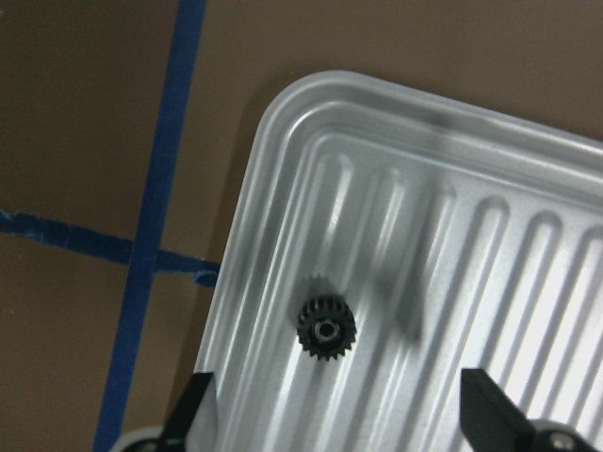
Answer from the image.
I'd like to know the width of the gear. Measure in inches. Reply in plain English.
The true width of the gear is 0.8 inches.

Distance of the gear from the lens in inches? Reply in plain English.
The distance from the camera to the gear is 6.2 inches.

